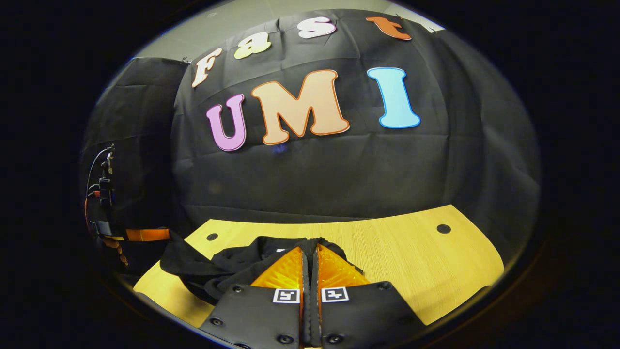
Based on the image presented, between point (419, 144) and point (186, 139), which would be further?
point (186, 139)

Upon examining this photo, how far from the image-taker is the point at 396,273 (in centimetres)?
26.5

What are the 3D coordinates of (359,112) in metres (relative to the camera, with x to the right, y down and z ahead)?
(0.197, -0.324, 0.507)

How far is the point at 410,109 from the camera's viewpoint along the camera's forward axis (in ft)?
1.428

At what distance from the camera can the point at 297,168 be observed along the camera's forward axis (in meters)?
0.665

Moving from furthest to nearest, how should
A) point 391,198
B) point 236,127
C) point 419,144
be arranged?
point 236,127 → point 391,198 → point 419,144

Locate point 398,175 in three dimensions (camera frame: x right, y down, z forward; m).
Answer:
(0.359, -0.062, 0.545)

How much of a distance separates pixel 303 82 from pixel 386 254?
720mm

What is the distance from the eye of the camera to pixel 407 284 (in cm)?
22.3

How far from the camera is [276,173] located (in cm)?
70.3

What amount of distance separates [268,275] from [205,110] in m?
0.965

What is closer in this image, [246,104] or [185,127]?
[246,104]

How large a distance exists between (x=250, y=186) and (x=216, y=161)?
0.859 feet

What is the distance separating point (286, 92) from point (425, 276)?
811 millimetres

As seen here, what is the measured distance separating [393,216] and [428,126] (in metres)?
0.420

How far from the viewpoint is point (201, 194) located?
0.883 metres

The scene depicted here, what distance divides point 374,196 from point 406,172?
170 millimetres

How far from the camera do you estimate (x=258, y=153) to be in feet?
2.257

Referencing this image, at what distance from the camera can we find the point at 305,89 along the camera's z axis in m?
0.514

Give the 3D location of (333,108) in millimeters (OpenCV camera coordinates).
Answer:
(102, -348, 526)

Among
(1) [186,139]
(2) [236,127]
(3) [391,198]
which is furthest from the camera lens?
(1) [186,139]

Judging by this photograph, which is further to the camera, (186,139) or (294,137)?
(186,139)

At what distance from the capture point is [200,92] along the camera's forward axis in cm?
61.7
